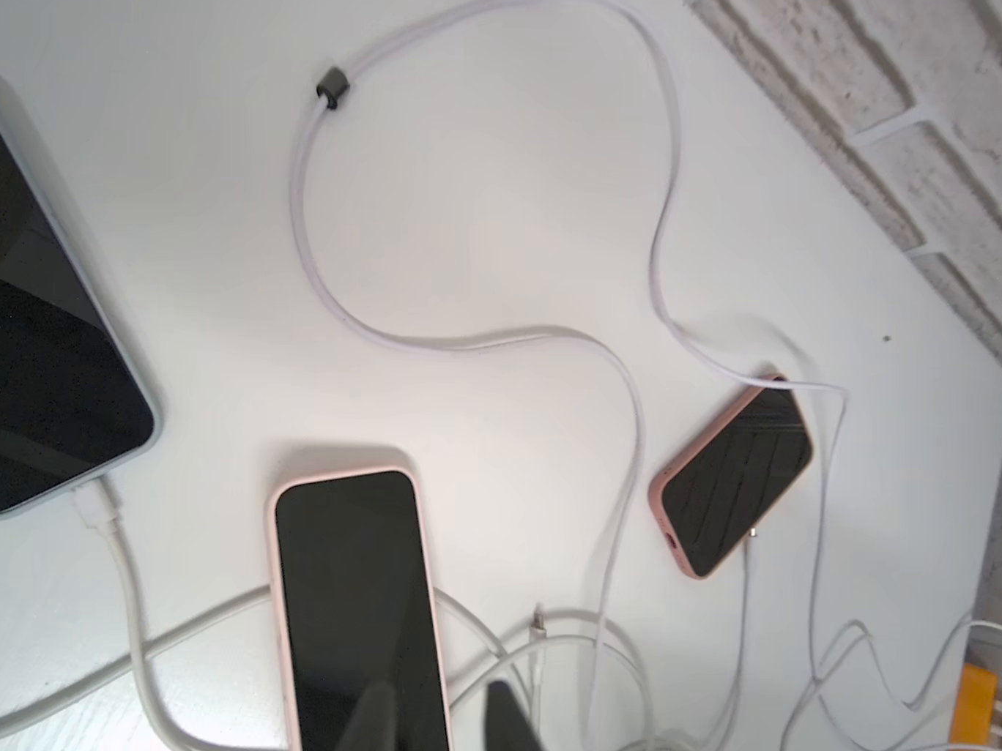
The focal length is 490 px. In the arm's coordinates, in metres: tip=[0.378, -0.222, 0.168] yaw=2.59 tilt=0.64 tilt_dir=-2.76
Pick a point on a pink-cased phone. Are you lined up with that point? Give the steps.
Pink-cased phone: pixel (345, 473)
Spot straight below the gripper: (445, 694)
Gap right in the picture ≈ 0.013 m (measured parallel to the ground, though from here the point appears left of the landing spot)
Gap up in the picture ≈ 0.029 m
Picture right, in the arm's axes = (cos(yaw), sin(yaw)) = (cos(2.59), sin(2.59)) = (-0.852, 0.524)
Picture up, in the arm's axes = (-sin(yaw), cos(yaw)) = (-0.524, -0.852)
Move = gap right × picture right + gap up × picture up = 0.013 × (-0.852, 0.524) + 0.029 × (-0.524, -0.852) = (-0.026, -0.018) m
New position = tip + move = (0.378, -0.222) + (-0.026, -0.018) = (0.352, -0.240) m
Distance to move = √((-0.026)² + (-0.018)²) = 0.032 m
Lined up (within 0.02 m)? 0.032 ≥ 0.02, so no
